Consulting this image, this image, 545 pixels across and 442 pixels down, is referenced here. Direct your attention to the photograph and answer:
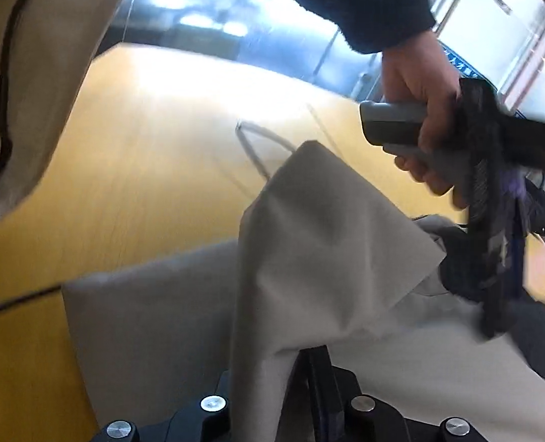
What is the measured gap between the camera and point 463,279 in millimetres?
144

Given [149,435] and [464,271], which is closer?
[149,435]

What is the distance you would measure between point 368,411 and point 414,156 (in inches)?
7.76

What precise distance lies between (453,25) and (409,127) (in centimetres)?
211.3

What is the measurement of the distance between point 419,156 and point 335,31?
1.814 meters

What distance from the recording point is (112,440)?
0.055 metres

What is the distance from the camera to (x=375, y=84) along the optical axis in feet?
5.907

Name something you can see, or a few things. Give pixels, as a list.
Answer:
- grey garment [315,255]
- table [23,386]

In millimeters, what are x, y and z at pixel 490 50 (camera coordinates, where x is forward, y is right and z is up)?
(1621, 1544, 1341)

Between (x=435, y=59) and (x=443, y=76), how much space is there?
17mm

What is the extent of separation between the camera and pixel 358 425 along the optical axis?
0.212ft

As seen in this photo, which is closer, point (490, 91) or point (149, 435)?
point (149, 435)

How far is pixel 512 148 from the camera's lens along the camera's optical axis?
15.2 centimetres

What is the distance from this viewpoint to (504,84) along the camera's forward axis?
1.794 meters

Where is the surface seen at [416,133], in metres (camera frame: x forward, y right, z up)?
(0.203, 0.103, 0.067)

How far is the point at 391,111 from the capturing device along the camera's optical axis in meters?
0.214

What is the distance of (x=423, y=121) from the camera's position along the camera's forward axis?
0.626 ft
